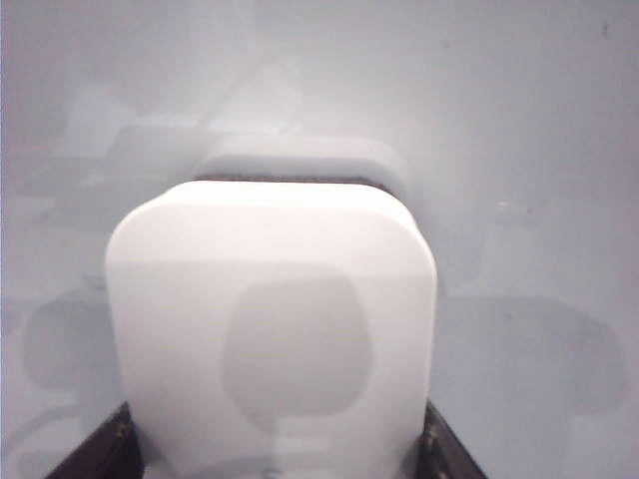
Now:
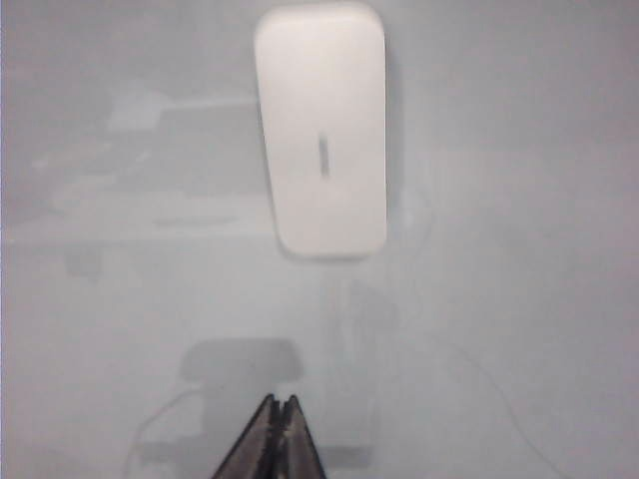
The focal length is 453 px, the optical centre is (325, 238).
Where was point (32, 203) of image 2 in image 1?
out of view
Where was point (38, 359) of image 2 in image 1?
out of view
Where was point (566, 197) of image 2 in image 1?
out of view
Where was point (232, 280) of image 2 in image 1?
out of view
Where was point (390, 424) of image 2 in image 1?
out of view
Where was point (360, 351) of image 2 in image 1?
out of view
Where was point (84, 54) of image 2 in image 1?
out of view
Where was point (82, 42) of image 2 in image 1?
out of view
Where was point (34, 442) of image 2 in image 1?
out of view
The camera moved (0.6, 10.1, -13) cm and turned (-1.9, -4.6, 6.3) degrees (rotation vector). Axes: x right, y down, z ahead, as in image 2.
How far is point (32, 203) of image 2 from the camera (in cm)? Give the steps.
Same point in image 1: out of view, so can't triangulate
Estimated depth ≈ 26.9 cm
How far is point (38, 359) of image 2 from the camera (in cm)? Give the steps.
Same point in image 1: out of view, so can't triangulate
Estimated depth ≈ 32.6 cm
